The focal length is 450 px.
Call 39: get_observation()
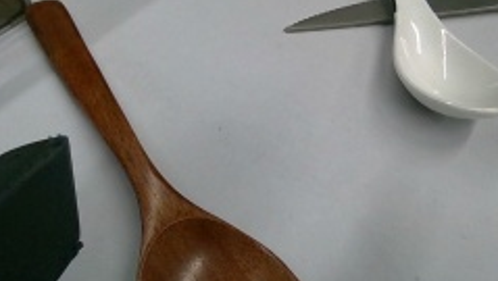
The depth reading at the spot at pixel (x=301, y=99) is 177 millimeters.
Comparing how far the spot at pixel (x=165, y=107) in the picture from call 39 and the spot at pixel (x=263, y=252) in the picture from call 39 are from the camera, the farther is the spot at pixel (x=165, y=107) in the picture from call 39.
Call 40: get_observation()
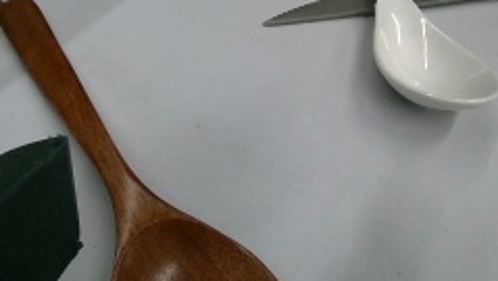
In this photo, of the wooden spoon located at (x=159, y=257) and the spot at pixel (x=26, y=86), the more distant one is the spot at pixel (x=26, y=86).
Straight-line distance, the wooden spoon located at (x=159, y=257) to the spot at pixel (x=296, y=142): 65 millimeters.
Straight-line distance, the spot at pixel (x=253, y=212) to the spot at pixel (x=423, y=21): 112 millimeters.
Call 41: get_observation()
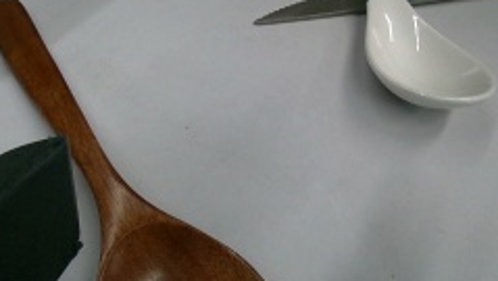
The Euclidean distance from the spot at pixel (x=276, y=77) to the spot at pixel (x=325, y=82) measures 20 millimeters.
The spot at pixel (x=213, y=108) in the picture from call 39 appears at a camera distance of 170 millimeters.
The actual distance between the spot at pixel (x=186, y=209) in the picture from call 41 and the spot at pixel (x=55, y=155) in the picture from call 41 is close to 69 millimeters.
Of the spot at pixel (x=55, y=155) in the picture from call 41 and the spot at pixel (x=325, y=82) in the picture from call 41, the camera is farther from the spot at pixel (x=325, y=82) in the picture from call 41.
